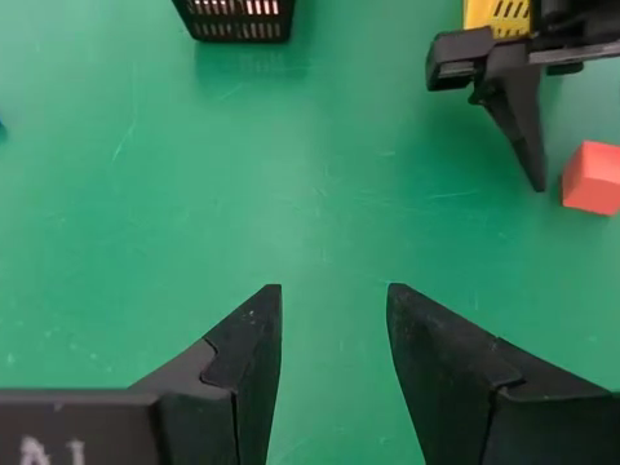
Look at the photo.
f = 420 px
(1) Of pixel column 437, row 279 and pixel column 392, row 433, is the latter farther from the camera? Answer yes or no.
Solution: no
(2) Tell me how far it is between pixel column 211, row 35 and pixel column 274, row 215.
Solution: ~19 cm
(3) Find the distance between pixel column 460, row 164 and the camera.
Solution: ~29 cm
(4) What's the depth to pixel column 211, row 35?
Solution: ~36 cm
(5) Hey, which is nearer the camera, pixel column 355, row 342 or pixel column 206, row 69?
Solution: pixel column 355, row 342
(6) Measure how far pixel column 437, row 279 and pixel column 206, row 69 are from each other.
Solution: ~25 cm
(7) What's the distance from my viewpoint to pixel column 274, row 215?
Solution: ~27 cm
